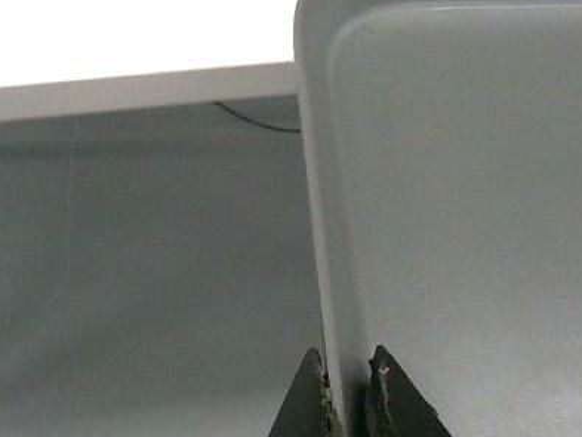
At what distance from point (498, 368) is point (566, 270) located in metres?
0.03

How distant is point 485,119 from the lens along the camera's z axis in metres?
0.14

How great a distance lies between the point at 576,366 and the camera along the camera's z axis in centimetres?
10.5

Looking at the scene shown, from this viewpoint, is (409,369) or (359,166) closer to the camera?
(409,369)

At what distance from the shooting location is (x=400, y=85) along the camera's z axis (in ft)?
0.47

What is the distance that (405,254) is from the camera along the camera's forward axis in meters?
0.12

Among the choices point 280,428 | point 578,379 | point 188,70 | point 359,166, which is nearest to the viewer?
point 280,428

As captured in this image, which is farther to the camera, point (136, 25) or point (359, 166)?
point (136, 25)

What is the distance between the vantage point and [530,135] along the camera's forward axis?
13.6 centimetres

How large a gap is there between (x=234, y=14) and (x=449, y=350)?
0.686 ft

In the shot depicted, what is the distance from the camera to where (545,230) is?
0.398 ft

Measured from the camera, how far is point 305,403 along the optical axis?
0.265 ft

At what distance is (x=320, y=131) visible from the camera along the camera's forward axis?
13.3 centimetres

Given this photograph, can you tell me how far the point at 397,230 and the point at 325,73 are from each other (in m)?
0.05

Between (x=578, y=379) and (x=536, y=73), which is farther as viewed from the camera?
(x=536, y=73)

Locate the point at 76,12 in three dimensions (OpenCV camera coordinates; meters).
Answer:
(-0.097, -0.093, 0.271)

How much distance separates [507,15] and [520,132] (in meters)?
0.04

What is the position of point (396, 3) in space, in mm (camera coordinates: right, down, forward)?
(27, -56, 157)

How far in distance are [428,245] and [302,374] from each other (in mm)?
45

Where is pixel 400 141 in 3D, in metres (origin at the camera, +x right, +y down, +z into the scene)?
(0.024, -0.017, 0.134)

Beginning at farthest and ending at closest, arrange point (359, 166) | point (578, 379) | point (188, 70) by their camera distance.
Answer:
1. point (188, 70)
2. point (359, 166)
3. point (578, 379)

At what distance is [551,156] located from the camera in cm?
13.2

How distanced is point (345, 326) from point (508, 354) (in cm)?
3.0
